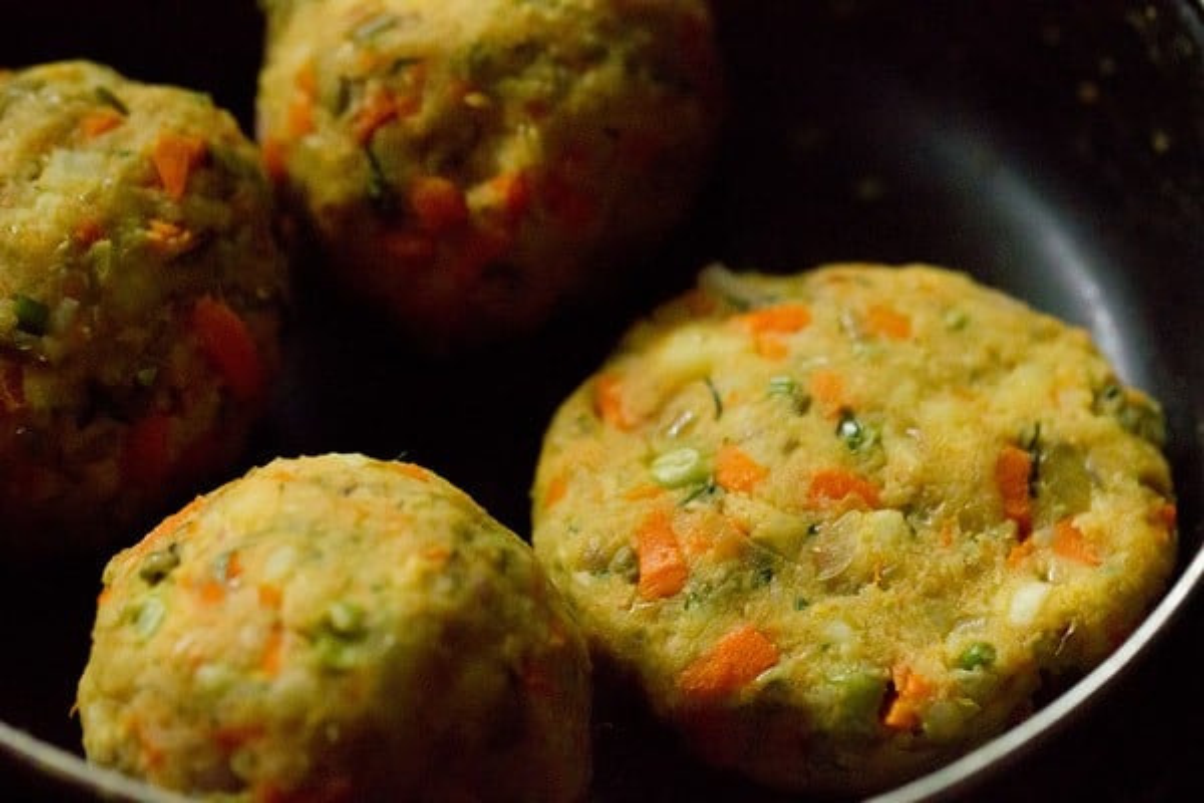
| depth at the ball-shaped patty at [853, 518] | 22.2 cm |
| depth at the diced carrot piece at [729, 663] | 21.3 cm |
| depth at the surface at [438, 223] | 23.7 cm |
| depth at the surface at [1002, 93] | 28.5 cm |
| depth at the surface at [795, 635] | 21.5 cm |
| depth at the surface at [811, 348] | 23.9 cm |
